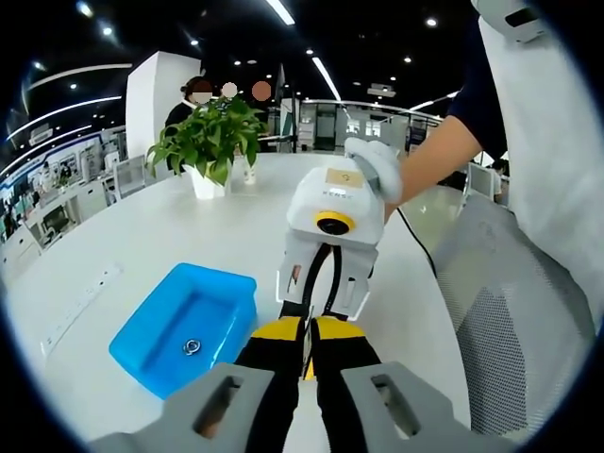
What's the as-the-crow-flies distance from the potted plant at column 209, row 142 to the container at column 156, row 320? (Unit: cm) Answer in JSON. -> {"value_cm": 46}
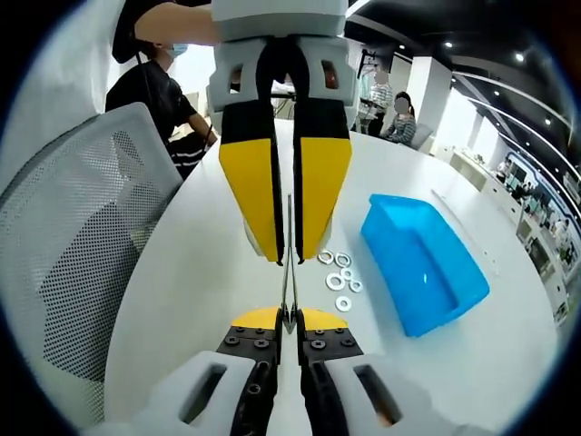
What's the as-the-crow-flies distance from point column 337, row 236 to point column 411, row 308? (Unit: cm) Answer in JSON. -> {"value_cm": 12}
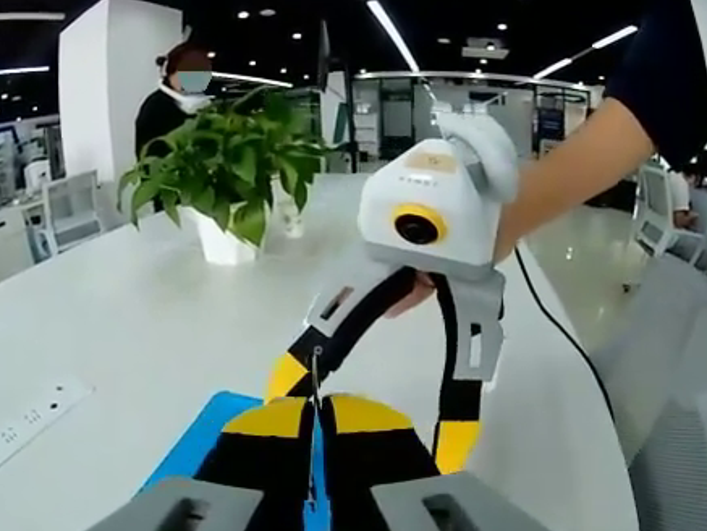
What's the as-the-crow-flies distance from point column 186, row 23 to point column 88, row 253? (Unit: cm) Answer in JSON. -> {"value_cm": 370}
